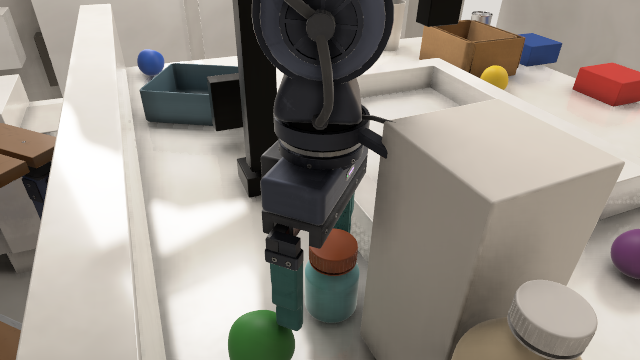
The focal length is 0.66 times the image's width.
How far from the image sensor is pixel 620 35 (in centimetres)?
280.7

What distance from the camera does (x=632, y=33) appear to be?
273.7 centimetres

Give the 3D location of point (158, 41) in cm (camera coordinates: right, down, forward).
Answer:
(-92.6, -79.4, 247.0)

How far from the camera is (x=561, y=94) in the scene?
91.6cm

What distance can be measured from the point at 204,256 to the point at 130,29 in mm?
2299

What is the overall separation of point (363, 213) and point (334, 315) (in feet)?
0.373

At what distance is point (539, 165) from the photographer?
238 mm

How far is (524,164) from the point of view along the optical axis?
239mm

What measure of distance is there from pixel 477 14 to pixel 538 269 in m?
1.056

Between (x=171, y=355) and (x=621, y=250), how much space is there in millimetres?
466

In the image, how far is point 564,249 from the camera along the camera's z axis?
0.267m

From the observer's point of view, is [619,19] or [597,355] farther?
[619,19]

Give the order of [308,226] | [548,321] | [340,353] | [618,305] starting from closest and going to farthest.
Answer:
1. [548,321]
2. [308,226]
3. [340,353]
4. [618,305]

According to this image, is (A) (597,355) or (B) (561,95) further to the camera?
(B) (561,95)

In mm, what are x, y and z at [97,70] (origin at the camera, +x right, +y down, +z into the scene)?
(-299, -147, 579)

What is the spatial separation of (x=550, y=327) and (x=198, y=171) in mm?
533

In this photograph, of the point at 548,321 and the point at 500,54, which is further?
the point at 500,54

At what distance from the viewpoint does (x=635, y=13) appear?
269.8cm

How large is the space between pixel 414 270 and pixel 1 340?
1.327m

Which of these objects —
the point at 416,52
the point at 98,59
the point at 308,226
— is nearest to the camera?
the point at 308,226

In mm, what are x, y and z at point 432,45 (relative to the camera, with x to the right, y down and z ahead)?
(267, -319, 1021)

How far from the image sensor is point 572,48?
123.34 inches

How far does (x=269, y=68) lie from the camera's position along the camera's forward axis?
512 mm
